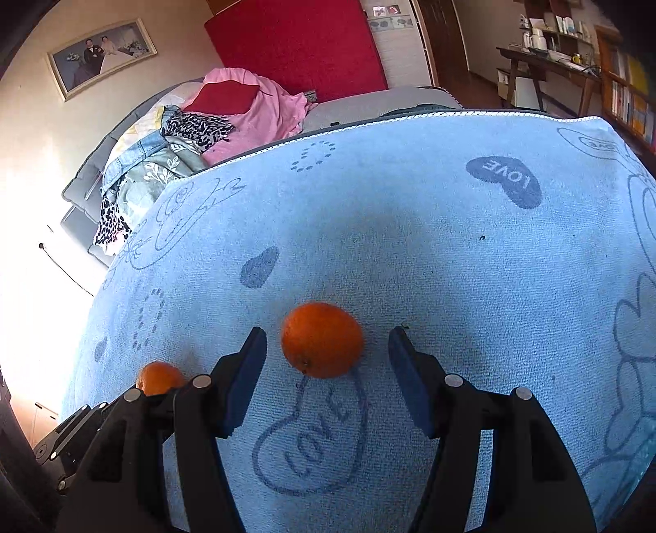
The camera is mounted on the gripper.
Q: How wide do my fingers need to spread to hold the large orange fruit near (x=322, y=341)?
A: From the image, the width of the large orange fruit near (x=322, y=341) is estimated at 37 millimetres.
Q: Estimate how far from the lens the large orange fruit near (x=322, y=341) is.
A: The photo places the large orange fruit near (x=322, y=341) at a depth of 104 millimetres.
